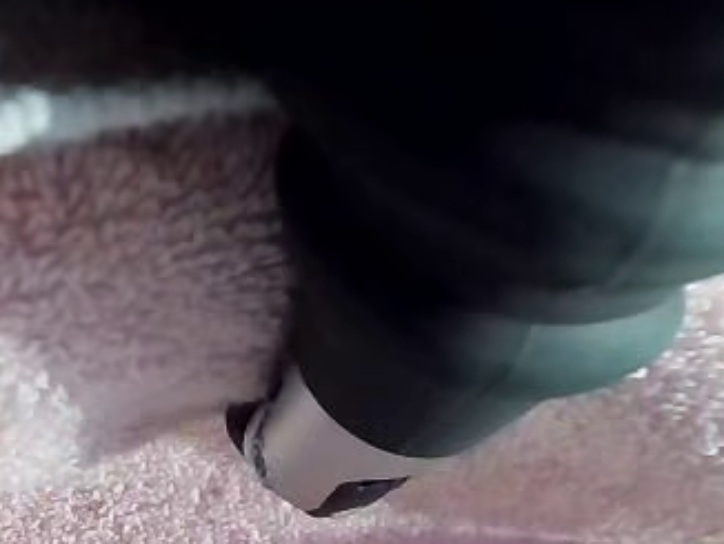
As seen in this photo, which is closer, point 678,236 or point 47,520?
point 678,236

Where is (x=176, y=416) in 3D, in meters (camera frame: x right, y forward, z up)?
(-0.028, 0.098, -0.022)

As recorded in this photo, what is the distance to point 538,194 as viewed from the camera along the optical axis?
0.200ft

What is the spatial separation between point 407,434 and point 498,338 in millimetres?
18

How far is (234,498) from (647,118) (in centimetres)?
12.1

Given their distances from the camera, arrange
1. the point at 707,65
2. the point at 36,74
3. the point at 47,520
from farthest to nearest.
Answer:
the point at 47,520, the point at 36,74, the point at 707,65

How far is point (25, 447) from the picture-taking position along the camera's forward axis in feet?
0.293

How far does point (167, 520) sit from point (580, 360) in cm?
10.7

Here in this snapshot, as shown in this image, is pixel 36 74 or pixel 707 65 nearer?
pixel 707 65

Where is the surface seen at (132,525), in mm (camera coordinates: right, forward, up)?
(-52, 142, -57)

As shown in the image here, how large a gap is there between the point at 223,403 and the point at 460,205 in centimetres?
5.3

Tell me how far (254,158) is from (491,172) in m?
0.036

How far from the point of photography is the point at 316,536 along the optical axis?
146 millimetres

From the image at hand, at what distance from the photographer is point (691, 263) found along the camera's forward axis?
67 mm

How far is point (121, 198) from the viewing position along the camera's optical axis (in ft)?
0.280

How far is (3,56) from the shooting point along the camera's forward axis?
0.077 meters

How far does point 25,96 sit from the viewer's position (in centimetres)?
7.8

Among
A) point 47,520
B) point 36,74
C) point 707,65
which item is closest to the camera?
point 707,65

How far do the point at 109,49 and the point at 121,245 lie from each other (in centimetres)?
2.3

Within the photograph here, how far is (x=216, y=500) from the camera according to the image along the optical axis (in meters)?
0.146

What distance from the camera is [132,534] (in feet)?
0.465

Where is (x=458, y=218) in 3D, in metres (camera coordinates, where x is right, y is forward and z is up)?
(0.009, 0.065, 0.005)

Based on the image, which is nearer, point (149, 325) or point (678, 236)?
point (678, 236)
